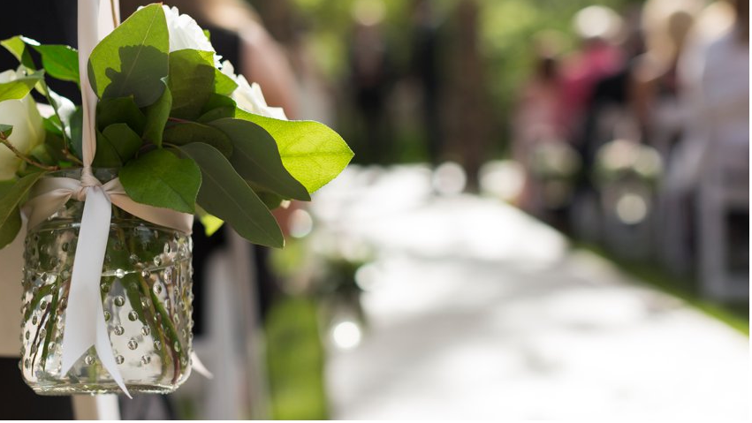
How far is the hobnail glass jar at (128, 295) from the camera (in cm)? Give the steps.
Edge pixels: (74, 197), (74, 393)
Physical size ~ 17.9 cm
Apparent size = 393 - 197 = 196 px
Focal length ~ 1000 px
Depth = focal length * physical size / apparent size = 1000 * 17.9 / 196 = 91.3 cm
